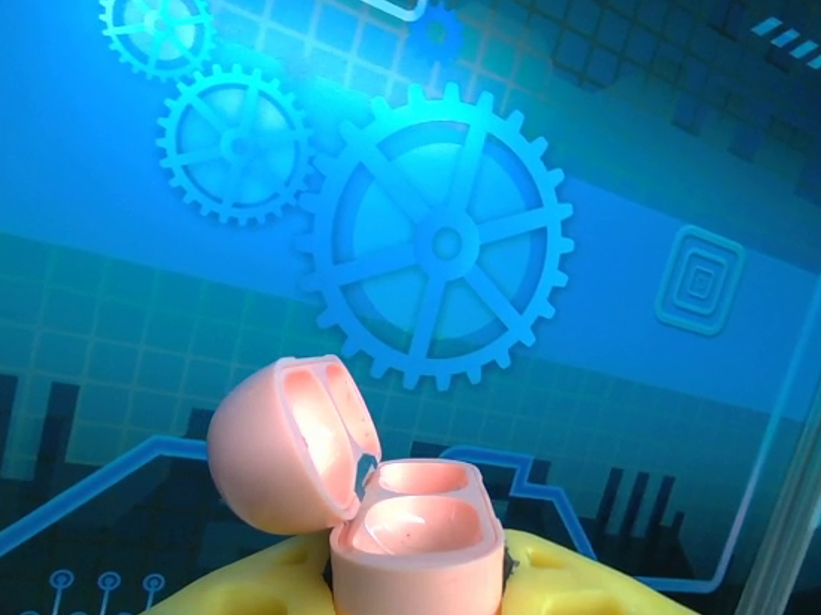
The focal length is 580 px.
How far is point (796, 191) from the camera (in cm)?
70.6
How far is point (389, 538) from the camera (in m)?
0.07
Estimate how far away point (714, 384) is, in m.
0.72
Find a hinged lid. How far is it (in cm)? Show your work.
Location: (270, 451)
Endpoints: (259, 371), (326, 527)
Apparent size = sqrt((326 - 259)^2 + (527 - 371)^2) = 170 px
True size: about 2.0 cm
Distance from the camera = focal length * true size / apparent size = 580 * 2.0 / 170 = 6.8 cm
